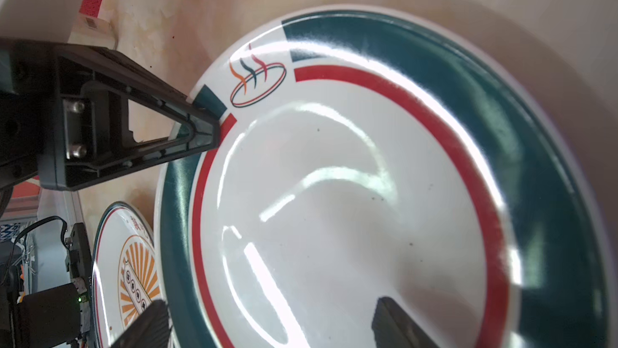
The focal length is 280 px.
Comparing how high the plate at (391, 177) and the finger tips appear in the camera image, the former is higher.
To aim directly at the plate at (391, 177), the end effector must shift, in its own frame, up.
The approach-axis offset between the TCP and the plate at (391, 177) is 1.1 inches.
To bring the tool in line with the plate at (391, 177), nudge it right.
